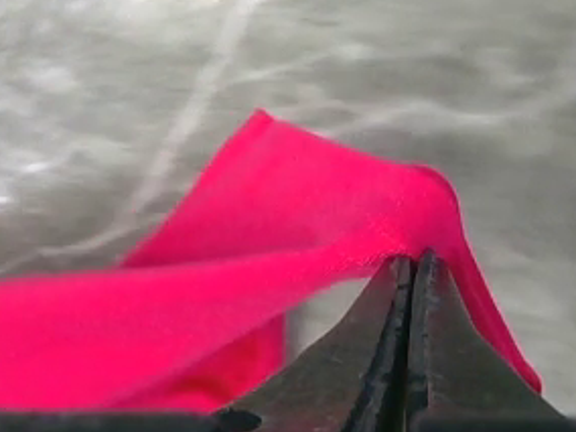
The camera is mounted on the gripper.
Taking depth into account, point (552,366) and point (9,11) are 25 cm apart.
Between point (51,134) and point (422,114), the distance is 14 cm.
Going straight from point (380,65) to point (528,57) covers 6 cm.
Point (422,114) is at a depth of 30 cm.
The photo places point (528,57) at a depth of 29 cm.
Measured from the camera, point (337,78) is 31 cm away.
